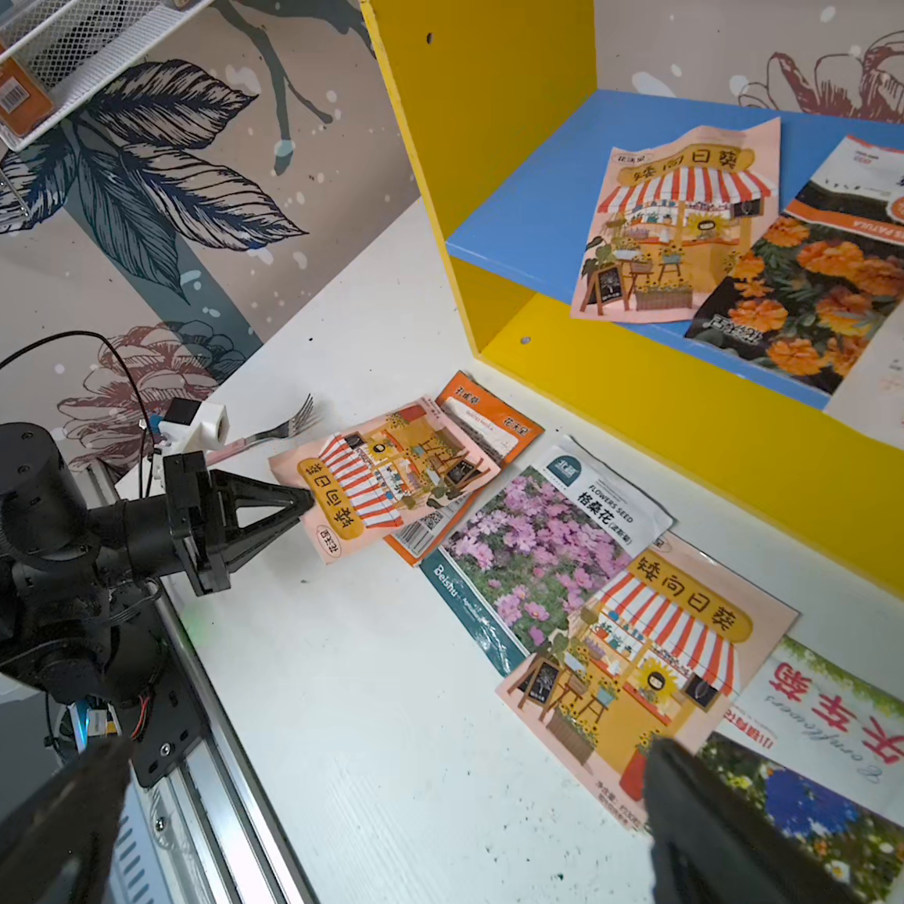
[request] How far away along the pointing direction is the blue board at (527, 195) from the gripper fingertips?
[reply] 0.420 m ahead.
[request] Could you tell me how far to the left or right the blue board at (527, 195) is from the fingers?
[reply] 0.119 m to the right to line up with the blue board at (527, 195).
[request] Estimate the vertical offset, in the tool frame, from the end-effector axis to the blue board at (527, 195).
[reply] The up/down move of the end effector in its own frame that lines it up with the blue board at (527, 195) is 0.078 m up.
